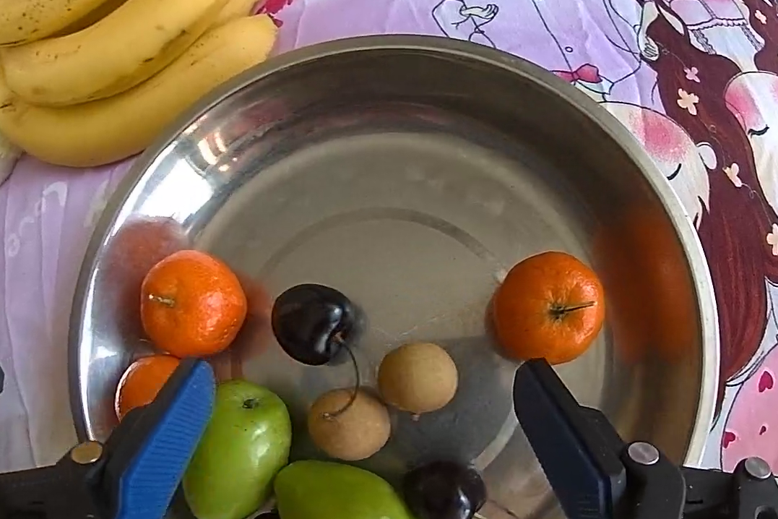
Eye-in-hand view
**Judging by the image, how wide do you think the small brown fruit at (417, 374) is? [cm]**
2.6cm

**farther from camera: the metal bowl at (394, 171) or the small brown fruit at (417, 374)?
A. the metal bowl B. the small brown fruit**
A. the metal bowl

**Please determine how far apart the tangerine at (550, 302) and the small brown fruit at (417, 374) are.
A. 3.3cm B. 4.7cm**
B. 4.7cm

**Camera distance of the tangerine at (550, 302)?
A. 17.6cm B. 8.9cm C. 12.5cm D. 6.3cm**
C. 12.5cm

